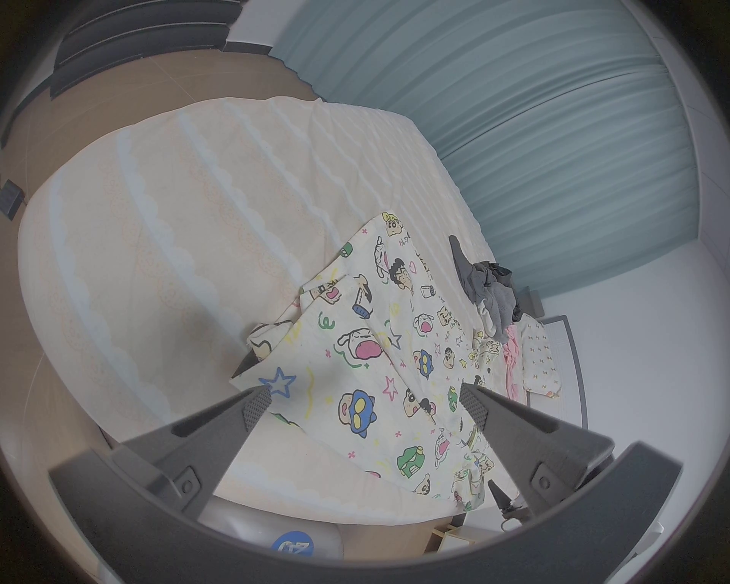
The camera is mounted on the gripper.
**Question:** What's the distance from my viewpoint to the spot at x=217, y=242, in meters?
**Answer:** About 0.136 m

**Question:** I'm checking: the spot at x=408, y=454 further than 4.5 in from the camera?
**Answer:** Yes

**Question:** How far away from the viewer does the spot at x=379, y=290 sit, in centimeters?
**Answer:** About 24.6 cm

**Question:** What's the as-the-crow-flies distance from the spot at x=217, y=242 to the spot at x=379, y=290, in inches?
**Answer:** About 7.1 in

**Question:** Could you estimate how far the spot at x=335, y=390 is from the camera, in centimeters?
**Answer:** About 15.2 cm

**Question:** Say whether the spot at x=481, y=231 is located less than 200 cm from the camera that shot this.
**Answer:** Yes

